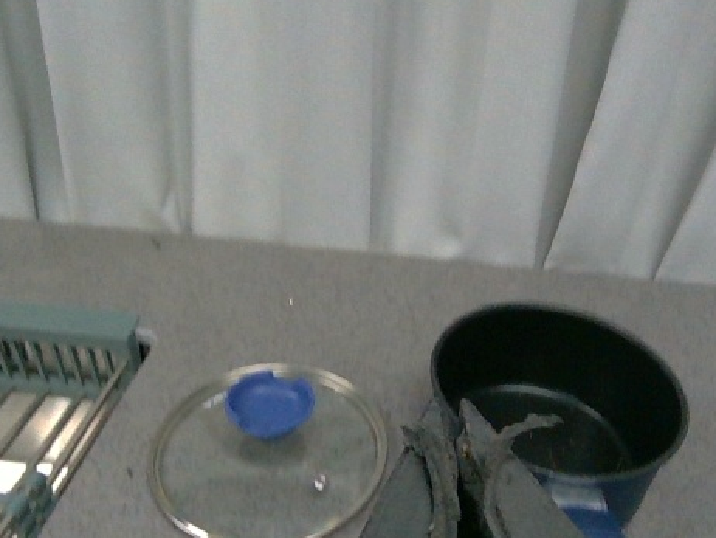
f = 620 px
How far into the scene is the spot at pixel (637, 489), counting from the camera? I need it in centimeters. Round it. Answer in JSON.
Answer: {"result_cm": 36}
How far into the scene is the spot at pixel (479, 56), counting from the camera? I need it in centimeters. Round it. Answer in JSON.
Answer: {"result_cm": 59}
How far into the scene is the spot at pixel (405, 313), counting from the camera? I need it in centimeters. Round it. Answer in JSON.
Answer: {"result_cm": 61}
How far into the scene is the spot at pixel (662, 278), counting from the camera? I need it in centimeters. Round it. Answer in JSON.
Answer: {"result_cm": 69}
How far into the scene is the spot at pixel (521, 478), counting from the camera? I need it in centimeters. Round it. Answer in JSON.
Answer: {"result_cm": 8}
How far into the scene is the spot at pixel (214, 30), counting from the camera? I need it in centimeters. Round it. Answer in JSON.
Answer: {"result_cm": 61}
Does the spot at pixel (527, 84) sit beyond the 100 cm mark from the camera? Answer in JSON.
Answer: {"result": false}
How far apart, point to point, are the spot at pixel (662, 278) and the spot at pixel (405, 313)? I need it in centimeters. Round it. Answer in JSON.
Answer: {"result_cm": 31}
